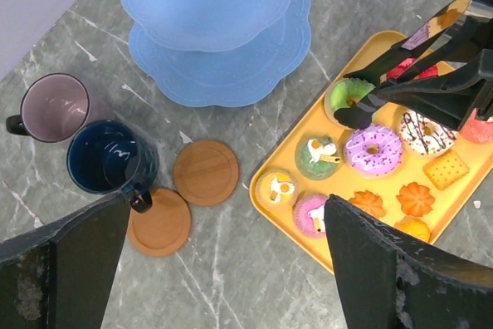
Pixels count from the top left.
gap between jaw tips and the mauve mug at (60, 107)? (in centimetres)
41.6 cm
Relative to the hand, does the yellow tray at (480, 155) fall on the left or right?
Right
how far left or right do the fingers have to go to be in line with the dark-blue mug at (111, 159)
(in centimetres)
Left 17.3 cm
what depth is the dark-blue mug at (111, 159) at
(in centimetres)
49.6 cm
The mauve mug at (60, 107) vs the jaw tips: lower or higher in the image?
Higher
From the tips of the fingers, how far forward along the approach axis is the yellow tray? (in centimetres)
21.0 cm
